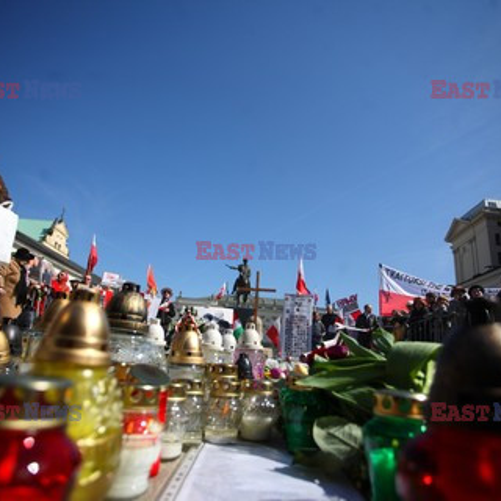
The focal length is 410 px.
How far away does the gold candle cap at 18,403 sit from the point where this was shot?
about 10.4 inches
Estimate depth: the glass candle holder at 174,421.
about 23.4 inches
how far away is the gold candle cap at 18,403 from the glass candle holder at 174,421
about 14.3 inches
